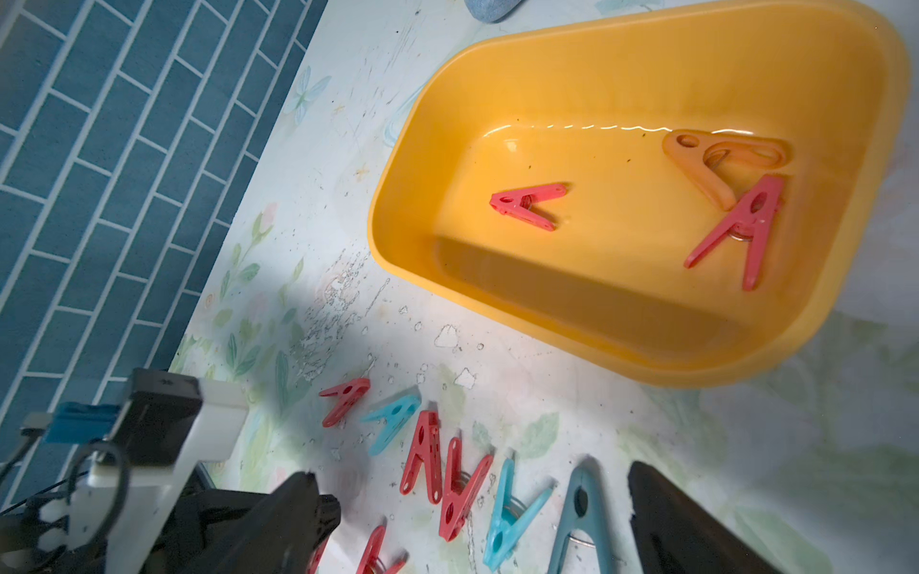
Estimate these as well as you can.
Input: What forward distance along the approach axis separates the fingertips from the red clothespin at (748, 222)?
Output: ~10.3 centimeters
Input: How would the gripper need to translate, in its own coordinates, for its tips to touch the yellow box at (560, 104)?
Output: 6.9 centimeters right, 10.0 centimeters up and 20.8 centimeters forward
Input: Relative to the gripper's current aim, how far over and up or down is the red clothespin at (748, 222)?
Output: 14.5 centimeters right and 4.6 centimeters up
Input: In the approach direction, what's the distance between the fingertips and the red peg at (426, 439)?
Output: ~10.1 centimeters
Input: does the gripper need to shift left to line up with the red peg at (426, 439)
Output: yes
